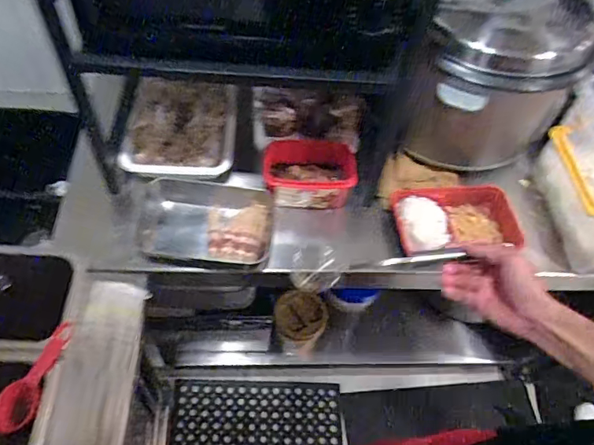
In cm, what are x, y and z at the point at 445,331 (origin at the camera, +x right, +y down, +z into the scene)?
(45.8, 33.6, 153.3)

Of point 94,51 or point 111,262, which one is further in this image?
point 111,262

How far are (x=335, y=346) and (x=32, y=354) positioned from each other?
38.71 inches

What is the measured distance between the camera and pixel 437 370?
164.6 cm

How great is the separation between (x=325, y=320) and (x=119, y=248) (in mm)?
673

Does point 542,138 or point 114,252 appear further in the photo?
point 542,138

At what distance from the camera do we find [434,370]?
5.387 feet

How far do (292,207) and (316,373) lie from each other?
0.84m

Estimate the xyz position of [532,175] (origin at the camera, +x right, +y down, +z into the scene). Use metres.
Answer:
(0.453, -0.090, 0.967)

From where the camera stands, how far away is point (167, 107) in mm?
934

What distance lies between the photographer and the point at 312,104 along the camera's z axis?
94.1cm

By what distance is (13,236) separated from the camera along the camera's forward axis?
1224mm

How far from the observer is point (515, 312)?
1.994 ft

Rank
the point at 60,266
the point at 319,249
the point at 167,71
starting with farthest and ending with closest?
the point at 319,249, the point at 60,266, the point at 167,71

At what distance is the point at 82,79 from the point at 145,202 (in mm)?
253

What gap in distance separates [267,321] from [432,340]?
1.886 feet

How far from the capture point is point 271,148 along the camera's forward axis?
91.9cm

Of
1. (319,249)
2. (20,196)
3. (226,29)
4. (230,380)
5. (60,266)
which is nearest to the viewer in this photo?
(226,29)

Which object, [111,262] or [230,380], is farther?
[230,380]

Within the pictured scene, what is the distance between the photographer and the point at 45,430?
653 millimetres

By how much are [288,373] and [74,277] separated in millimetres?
917

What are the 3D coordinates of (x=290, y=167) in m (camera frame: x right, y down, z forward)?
(-0.012, -0.103, 0.919)

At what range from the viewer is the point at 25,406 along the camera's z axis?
64.9 centimetres
